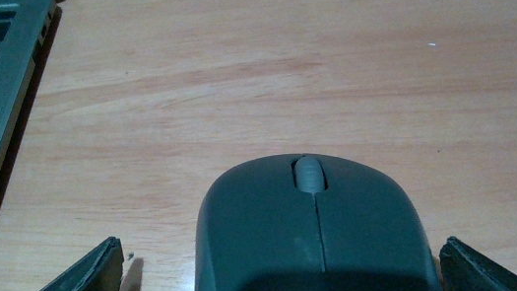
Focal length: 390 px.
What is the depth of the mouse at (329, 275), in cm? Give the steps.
Physical size ≈ 5.6 cm
Endpoints: (195, 275), (437, 275)
Size in the image = 437 - 195 = 242 px
Distance from the camera = focal length * physical size / size in the image = 390 * 5.6 / 242 = 9.0 cm
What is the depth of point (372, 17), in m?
0.19
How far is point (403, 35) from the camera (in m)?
0.18
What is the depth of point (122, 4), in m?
0.21
